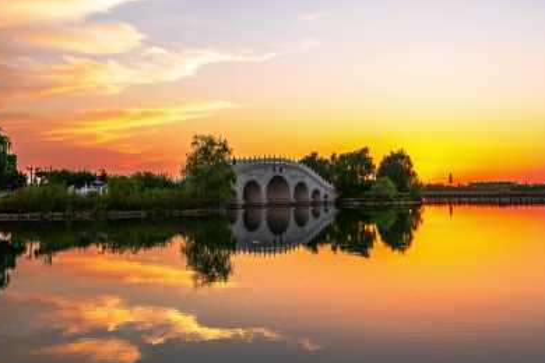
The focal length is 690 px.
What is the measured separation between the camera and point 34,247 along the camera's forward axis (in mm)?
30187

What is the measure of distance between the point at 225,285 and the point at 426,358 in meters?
9.06

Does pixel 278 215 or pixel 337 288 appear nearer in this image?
pixel 337 288

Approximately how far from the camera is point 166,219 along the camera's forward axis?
172 feet

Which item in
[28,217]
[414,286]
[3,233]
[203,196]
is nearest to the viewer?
[414,286]

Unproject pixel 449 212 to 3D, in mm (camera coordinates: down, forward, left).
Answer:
(3337, 72704, -18642)

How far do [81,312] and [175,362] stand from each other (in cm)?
523

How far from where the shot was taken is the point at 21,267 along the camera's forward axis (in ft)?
77.1

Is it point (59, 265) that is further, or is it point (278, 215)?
point (278, 215)

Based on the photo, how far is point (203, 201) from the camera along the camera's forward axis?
61.6 metres

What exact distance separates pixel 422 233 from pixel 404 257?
14.1 meters

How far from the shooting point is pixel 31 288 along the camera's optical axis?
752 inches

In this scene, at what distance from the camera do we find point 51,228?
42664 millimetres

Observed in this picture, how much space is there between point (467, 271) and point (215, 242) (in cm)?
1486

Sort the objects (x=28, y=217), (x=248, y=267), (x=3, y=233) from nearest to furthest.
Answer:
1. (x=248, y=267)
2. (x=3, y=233)
3. (x=28, y=217)

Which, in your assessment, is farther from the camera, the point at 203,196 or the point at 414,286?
the point at 203,196

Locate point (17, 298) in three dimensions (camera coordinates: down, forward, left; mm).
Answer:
(2964, 17669, 6463)

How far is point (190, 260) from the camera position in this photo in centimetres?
2555

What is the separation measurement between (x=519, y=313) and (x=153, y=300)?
28.1 ft

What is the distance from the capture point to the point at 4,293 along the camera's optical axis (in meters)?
18.4

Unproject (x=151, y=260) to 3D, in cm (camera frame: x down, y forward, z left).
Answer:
(290, 2548, 443)

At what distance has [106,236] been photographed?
120ft

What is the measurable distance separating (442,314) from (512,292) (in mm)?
3770
